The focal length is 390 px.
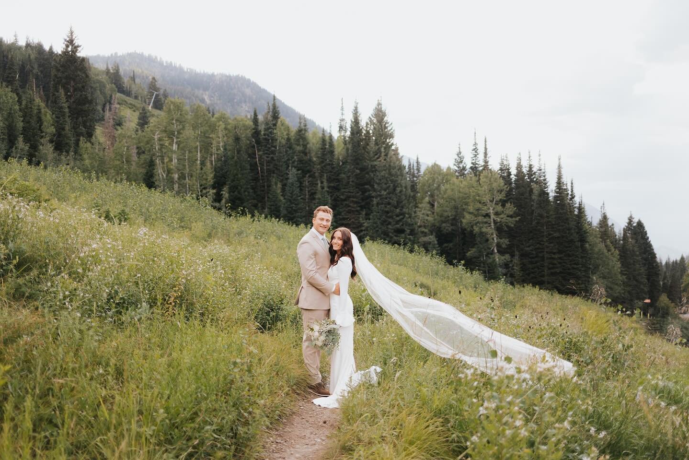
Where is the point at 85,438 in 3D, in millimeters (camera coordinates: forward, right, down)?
(2833, -1881, 1508)

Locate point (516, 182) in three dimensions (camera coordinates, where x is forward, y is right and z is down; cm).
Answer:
(6384, 2808, -776)

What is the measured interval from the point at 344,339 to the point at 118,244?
154 inches

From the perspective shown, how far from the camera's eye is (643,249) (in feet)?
261

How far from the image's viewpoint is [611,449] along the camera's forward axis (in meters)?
3.62

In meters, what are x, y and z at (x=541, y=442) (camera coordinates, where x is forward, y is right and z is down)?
(3.14, 1.58, 1.71)

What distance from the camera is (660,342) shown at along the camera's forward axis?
901 cm

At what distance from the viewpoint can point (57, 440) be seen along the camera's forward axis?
2.80 m

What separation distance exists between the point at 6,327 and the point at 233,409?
2.26m

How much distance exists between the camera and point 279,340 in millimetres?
6271

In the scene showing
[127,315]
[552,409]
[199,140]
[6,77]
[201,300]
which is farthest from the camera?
[6,77]

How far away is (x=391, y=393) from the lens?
4470 millimetres

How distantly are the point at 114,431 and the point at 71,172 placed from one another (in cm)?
1411

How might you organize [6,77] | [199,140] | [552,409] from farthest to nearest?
[6,77] → [199,140] → [552,409]

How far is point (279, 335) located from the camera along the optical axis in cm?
657

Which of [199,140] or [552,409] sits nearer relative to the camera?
[552,409]

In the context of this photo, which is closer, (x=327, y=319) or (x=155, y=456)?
(x=155, y=456)

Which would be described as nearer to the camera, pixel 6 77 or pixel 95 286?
pixel 95 286

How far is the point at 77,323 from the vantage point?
3954 mm

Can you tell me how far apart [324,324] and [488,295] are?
328 cm

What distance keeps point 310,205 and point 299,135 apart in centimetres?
1513

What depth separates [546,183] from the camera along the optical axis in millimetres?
62399

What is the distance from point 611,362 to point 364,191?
50943 millimetres
